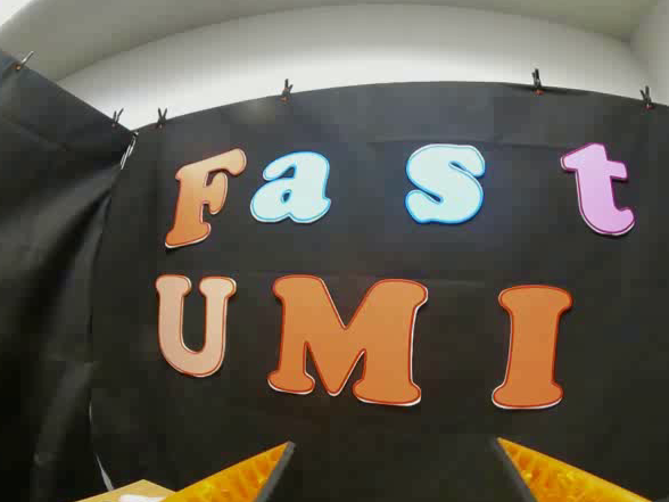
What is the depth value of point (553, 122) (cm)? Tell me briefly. The camera is separated from point (553, 122) by 89.3 cm.
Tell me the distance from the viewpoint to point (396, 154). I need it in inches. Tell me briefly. Point (396, 154) lies at roughly 38.9 in from the camera.
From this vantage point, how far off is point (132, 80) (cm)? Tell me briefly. Point (132, 80) has a depth from the camera of 183.8 cm.
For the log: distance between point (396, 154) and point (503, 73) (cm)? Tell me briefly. The actual distance between point (396, 154) and point (503, 73) is close to 78.9 cm.
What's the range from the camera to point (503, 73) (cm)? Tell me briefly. Point (503, 73) sits 126.5 cm from the camera.
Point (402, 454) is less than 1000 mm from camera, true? yes
